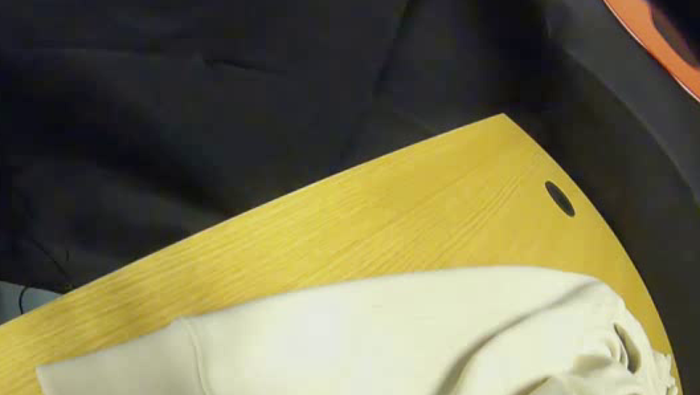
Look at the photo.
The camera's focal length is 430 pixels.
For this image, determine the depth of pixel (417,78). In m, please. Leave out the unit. 0.735
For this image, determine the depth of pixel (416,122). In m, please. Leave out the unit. 0.817
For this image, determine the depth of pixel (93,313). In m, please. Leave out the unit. 0.128
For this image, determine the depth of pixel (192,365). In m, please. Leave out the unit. 0.128
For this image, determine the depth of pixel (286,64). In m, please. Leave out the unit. 0.658
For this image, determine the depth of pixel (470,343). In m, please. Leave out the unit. 0.201
